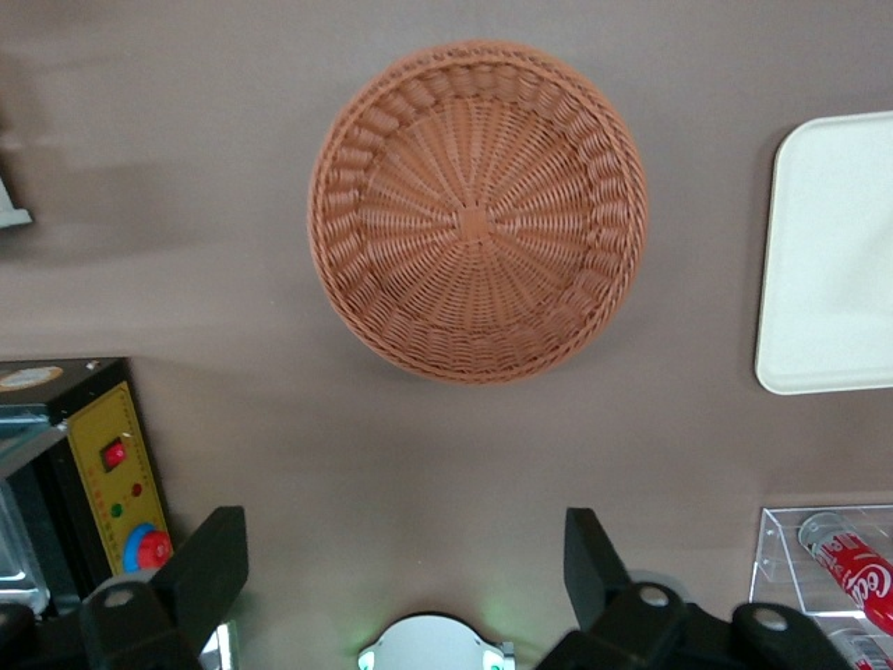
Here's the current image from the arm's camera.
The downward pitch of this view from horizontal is 71°.
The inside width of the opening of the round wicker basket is 27.4cm.
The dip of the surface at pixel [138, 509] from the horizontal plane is 90°.
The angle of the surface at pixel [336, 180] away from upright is 28°.
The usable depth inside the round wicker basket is 4.7cm.
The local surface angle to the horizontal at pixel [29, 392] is 90°.
